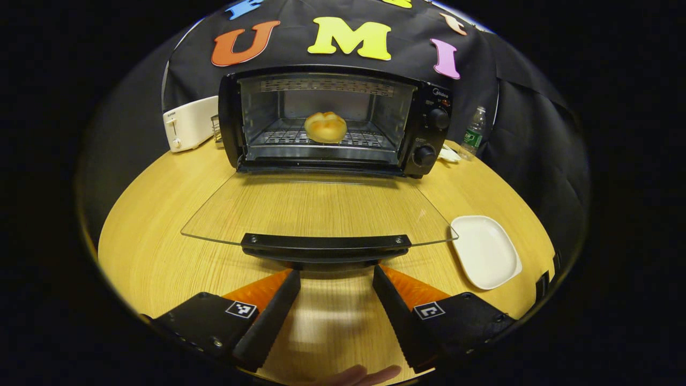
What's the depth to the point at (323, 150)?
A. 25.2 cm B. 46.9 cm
A

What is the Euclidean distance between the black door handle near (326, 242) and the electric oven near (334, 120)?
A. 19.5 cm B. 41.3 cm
A

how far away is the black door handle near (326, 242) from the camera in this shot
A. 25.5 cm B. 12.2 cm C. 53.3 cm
B

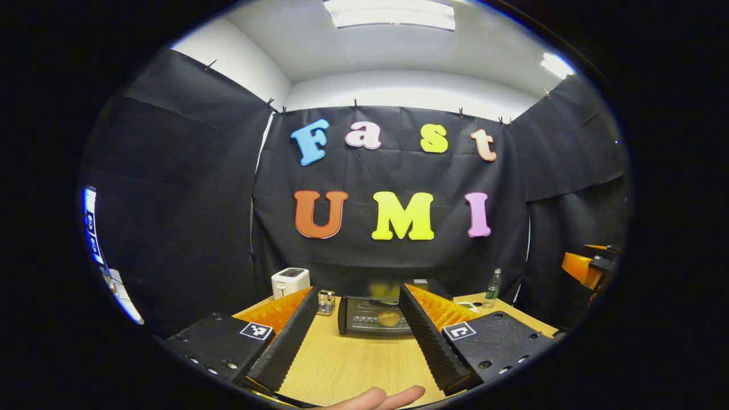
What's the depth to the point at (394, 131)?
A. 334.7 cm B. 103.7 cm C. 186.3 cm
B

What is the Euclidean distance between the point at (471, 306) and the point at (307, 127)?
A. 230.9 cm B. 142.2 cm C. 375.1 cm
B

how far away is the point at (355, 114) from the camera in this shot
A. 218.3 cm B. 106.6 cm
B

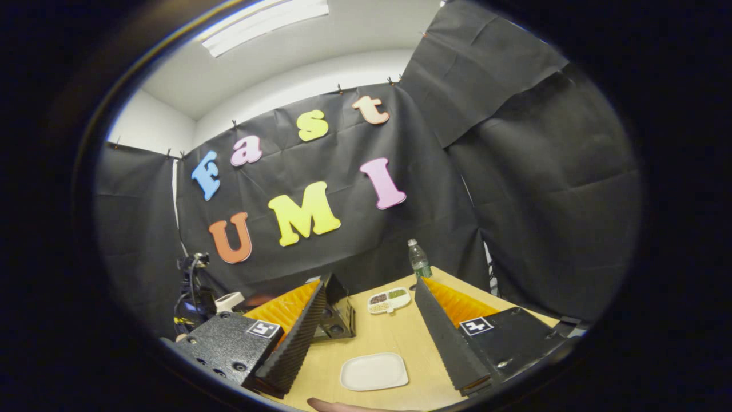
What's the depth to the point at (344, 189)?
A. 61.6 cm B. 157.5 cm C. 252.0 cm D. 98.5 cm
D

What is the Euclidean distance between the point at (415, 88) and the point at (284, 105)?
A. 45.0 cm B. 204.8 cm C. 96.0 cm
C

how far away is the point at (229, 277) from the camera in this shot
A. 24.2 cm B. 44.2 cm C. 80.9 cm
C

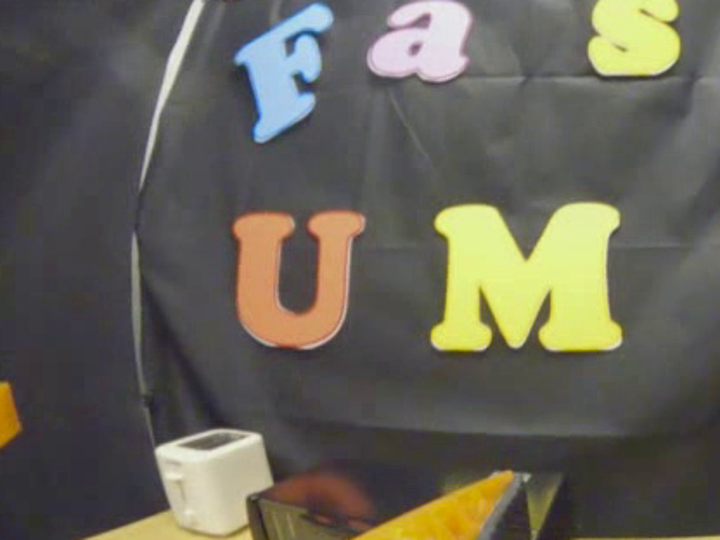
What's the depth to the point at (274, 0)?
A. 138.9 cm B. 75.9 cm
A

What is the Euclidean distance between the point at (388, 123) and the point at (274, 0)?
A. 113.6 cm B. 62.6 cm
B

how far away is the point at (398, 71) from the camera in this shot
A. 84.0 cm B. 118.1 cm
B

